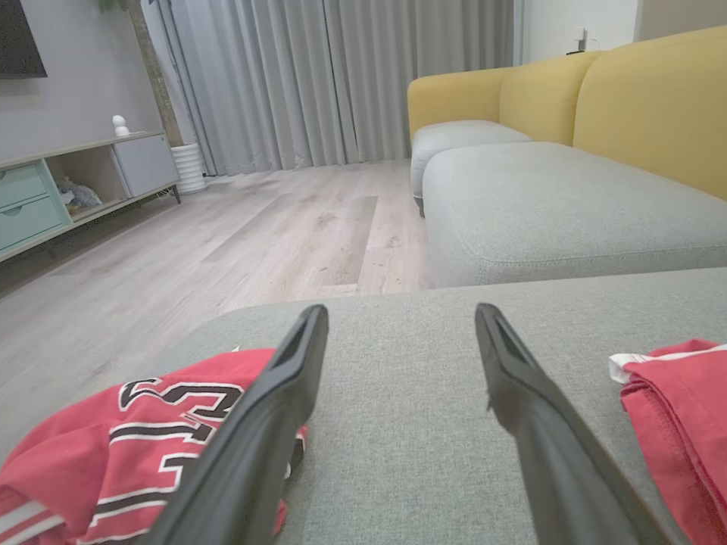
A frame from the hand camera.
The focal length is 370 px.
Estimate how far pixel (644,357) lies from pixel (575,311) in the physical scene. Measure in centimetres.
13.4cm

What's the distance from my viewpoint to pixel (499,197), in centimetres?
76.4cm

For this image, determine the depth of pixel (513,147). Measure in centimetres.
131.1cm

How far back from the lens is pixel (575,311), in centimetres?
33.5cm

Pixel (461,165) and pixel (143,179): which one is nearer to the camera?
pixel (461,165)

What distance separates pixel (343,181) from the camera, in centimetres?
296.1cm

